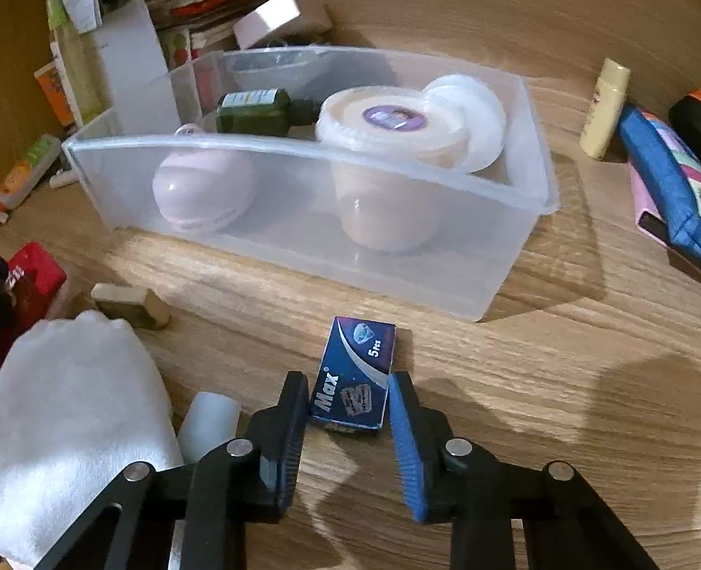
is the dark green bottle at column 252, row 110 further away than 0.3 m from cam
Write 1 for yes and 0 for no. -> 0
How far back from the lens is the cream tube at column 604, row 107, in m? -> 0.212 m
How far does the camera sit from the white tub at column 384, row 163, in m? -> 0.101 m
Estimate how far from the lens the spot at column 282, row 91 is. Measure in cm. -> 22.9 cm
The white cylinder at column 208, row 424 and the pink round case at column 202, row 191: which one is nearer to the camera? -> the white cylinder
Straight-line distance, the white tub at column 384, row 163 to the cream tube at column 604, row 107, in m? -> 0.271 m
